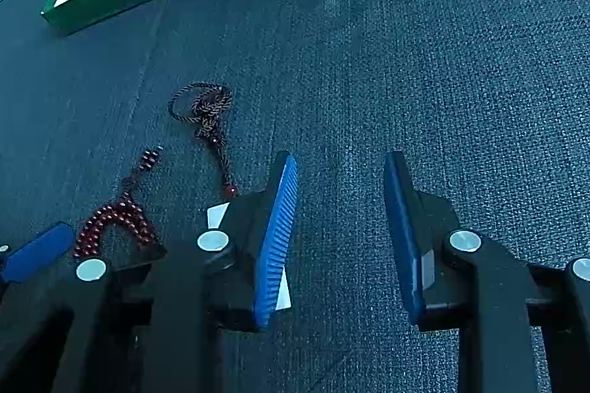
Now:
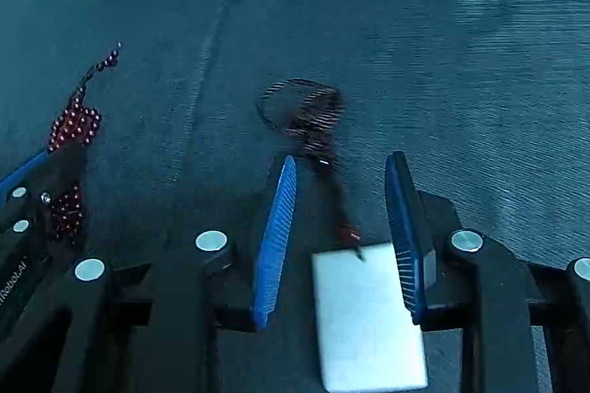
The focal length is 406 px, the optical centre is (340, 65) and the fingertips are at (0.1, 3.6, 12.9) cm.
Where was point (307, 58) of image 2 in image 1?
[213, 73]
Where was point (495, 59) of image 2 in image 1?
[345, 50]
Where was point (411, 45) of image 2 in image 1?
[284, 50]
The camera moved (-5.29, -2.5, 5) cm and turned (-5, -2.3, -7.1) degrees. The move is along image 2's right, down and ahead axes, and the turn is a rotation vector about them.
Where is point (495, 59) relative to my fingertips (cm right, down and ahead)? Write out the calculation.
Match in image 1: (345, 50)
Lens distortion: small
With the camera's turn undone = (345, 50) rotated by (5, 2.3, 7.1) degrees = (365, 16)
Disparity in x = 365 − 495 = -130 px
Pixels from centre = 365 − 340 = 25 px
Depth = (focal length × move right − pixels from centre × move ahead) / disparity = (406 × (-5.29) − 25 × 5) / (-130) = (-2147.74 − 125) / (-130) = -2272.74 / (-130) = 17.5 cm
Right of the camera ≈ 7.1 cm
Down from the camera ≈ -0.3 cm
Offset = (right, down, depth) − fingertips = (7.1, -0.3, 17.5) − (0.1, 3.6, 12.9) = (7.0, -3.9, 4.6) cm
Is that point where the fingertips would close? no
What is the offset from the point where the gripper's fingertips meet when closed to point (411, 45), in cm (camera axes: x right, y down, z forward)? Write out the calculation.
Match in image 1: (284, 50)
Lens distortion: small
With the camera's turn undone = (284, 50) rotated by (5, 2.3, 7.1) degrees = (305, 9)
Disparity in x = 305 − 411 = -106 px
Pixels from centre = 305 − 340 = -35 px
Depth = (focal length × move right − pixels from centre × move ahead) / disparity = (406 × (-5.29) − (-35) × 5) / (-106) = (-2147.74 − (-175)) / (-106) = -1972.74 / (-106) = 18.6 cm
Right of the camera = (x − centre x) × depth / focal length = (411 − 340) × 18.6 / 406 = 3.3 cm
Down from the camera = (y − centre y) × depth / focal length = (45 − 65) × 18.6 / 406 = -0.9 cm
Offset = (right, down, depth) − fingertips = (3.3, -0.9, 18.6) − (0.1, 3.6, 12.9) = (3.2, -4.5, 5.7) cm
Is that point where the fingertips would close? no
